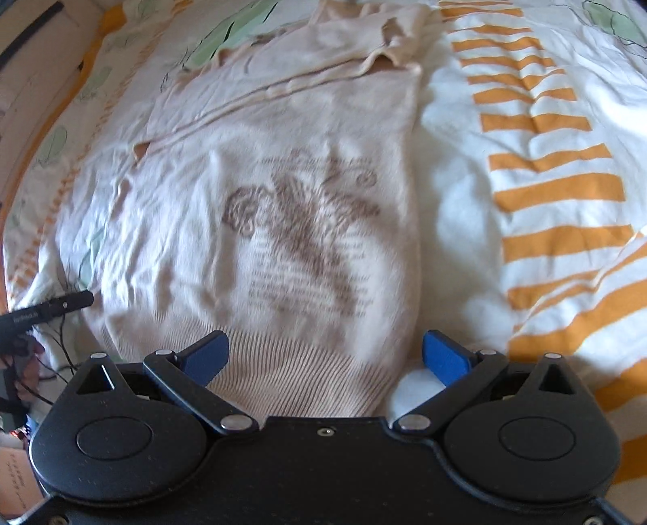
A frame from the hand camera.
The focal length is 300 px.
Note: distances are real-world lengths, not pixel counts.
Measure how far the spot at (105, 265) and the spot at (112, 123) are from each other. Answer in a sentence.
The segment joining the spot at (105, 265) and the spot at (112, 123) has a length of 44.0 cm.
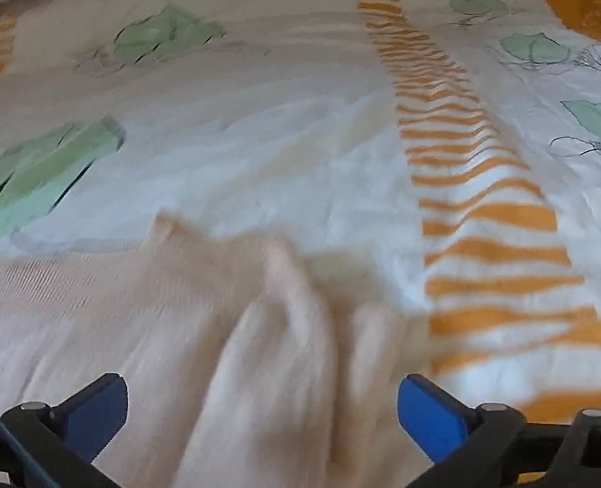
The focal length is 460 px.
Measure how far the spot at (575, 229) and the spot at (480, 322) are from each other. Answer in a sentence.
The segment joining the spot at (575, 229) and the spot at (480, 322) has a length of 11.7 cm.
